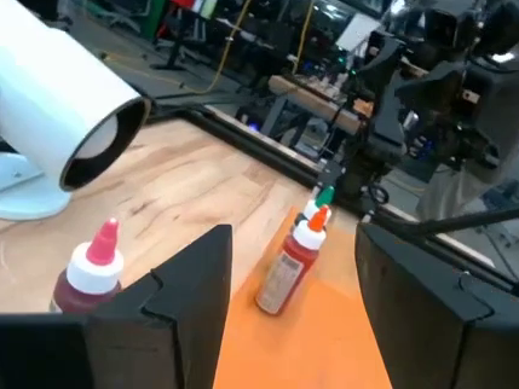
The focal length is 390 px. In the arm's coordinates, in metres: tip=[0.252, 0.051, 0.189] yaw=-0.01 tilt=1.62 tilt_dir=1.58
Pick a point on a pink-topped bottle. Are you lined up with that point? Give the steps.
Pink-topped bottle: pixel (87, 286)
Where the gripper would land if it went straight down: below the image
Error right in the image: about -0.064 m
Error up in the image: about 0.079 m
Image right, in the arm's axes = (cos(yaw), sin(yaw)) = (cos(-0.01), sin(-0.01)) = (1.000, -0.010)
Image up, in the arm's axes = (-sin(yaw), cos(yaw)) = (0.010, 1.000)
Move = error right * image right + error up * image up = -0.064 * (1.000, -0.010) + 0.079 * (0.010, 1.000) = (-0.063, 0.080) m
Goal = tip + move = (0.252, 0.051) + (-0.063, 0.080) = (0.189, 0.131) m
Length of the move = sqrt((-0.063)^2 + 0.080^2) = 0.102 m
Lined up (within 0.02 m)? 0.102 >= 0.02, so no
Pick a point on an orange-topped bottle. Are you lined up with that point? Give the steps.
Orange-topped bottle: pixel (298, 256)
Where the gripper would land if it went straight down: below the image
Error right in the image: about 0.074 m
Error up in the image: about 0.224 m
Image right, in the arm's axes = (cos(yaw), sin(yaw)) = (cos(-0.01), sin(-0.01)) = (1.000, -0.010)
Image up, in the arm's axes = (-sin(yaw), cos(yaw)) = (0.010, 1.000)
Move = error right * image right + error up * image up = 0.074 * (1.000, -0.010) + 0.224 * (0.010, 1.000) = (0.076, 0.223) m
Goal = tip + move = (0.252, 0.051) + (0.076, 0.223) = (0.328, 0.274) m
Length of the move = sqrt(0.076^2 + 0.223^2) = 0.236 m
Lined up (within 0.02 m)? 0.236 >= 0.02, so no
